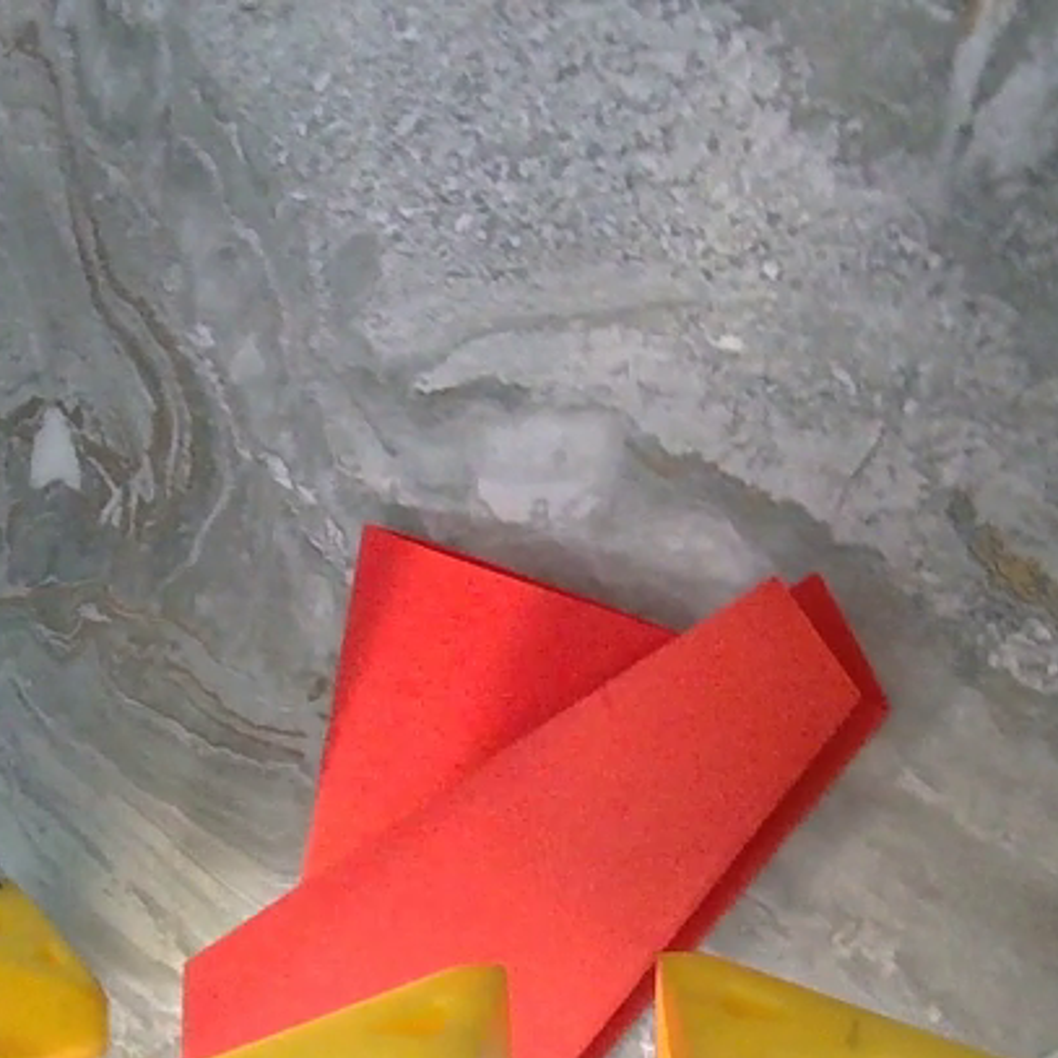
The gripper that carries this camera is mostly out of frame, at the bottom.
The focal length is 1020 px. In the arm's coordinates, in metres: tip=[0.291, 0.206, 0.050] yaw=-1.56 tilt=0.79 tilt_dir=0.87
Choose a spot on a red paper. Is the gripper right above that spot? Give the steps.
Red paper: pixel (573, 856)
Where the gripper would land: (757, 929)
Error right in the picture ≈ -0.021 m
Error up in the picture ≈ 0.008 m
Picture right, in the arm's axes = (cos(yaw), sin(yaw)) = (cos(-1.56), sin(-1.56)) = (0.011, -1.000)
Picture up, in the arm's axes = (-sin(yaw), cos(yaw)) = (1.000, 0.011)
Move = error right × picture right + error up × picture up = -0.021 × (0.011, -1.000) + 0.008 × (1.000, 0.011) = (0.008, 0.021) m
Target = tip + move = (0.291, 0.206) + (0.008, 0.021) = (0.299, 0.227) m
Length of the move = √(0.008² + 0.021²) = 0.022 m
Lined up (within 0.02 m)? 0.022 ≥ 0.02, so no
